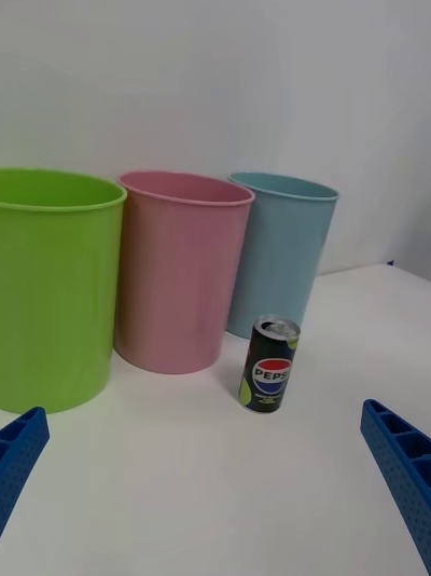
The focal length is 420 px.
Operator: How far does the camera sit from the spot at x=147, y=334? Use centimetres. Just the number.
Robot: 51
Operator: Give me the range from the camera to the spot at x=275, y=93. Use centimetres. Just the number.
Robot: 67
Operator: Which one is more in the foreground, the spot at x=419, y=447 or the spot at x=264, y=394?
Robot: spot at x=419, y=447
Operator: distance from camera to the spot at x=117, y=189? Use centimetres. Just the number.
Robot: 45
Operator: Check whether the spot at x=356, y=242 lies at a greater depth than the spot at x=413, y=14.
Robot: Yes.
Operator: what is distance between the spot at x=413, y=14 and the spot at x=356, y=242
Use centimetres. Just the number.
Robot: 44
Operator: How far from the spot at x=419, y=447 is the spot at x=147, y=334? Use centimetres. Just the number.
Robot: 41
